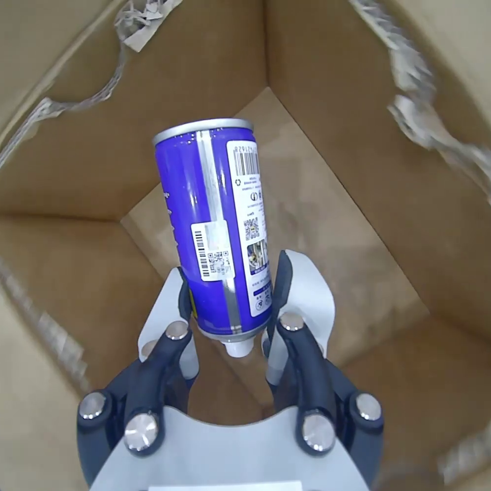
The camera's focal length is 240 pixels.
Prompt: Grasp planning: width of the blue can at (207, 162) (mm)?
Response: Somewhere near 40 mm.

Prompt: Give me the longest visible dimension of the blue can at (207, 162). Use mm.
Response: close to 105 mm

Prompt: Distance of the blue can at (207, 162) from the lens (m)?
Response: It's about 0.089 m away.

